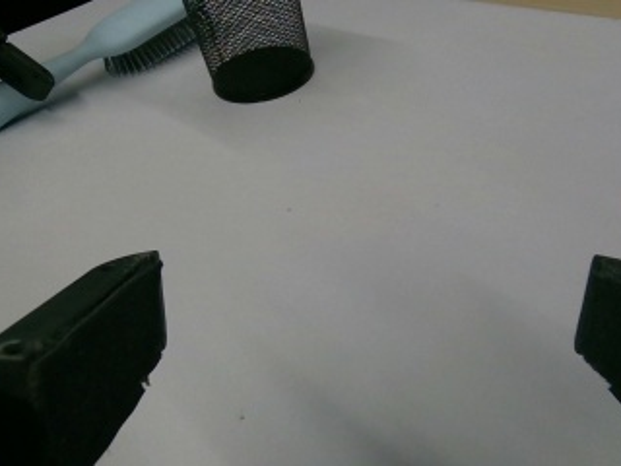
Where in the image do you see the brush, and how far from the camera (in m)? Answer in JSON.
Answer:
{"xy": [86, 53], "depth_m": 0.372}

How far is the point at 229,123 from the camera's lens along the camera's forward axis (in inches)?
12.01

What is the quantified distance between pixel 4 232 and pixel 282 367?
211 millimetres

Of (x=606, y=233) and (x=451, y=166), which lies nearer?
(x=606, y=233)

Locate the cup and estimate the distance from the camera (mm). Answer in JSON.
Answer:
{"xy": [251, 45], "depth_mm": 295}

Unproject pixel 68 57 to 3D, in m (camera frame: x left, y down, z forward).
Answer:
(0.209, -0.152, 0.371)

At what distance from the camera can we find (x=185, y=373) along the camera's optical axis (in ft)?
0.579

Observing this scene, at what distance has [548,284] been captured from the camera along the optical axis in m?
0.169

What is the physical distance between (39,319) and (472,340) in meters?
0.144

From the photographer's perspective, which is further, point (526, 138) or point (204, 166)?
point (204, 166)

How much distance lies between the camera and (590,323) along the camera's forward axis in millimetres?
79

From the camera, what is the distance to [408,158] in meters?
0.242

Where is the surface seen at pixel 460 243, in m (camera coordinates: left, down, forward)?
(-0.070, 0.005, 0.193)

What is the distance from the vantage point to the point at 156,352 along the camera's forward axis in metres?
0.084

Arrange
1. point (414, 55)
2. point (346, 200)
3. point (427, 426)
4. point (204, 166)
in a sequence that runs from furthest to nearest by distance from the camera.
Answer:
point (414, 55) > point (204, 166) > point (346, 200) > point (427, 426)

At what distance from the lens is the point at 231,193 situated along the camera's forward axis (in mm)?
250

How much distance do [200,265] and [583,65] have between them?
10.95 inches

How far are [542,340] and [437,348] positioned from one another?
39mm

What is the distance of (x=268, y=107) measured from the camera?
12.18 inches
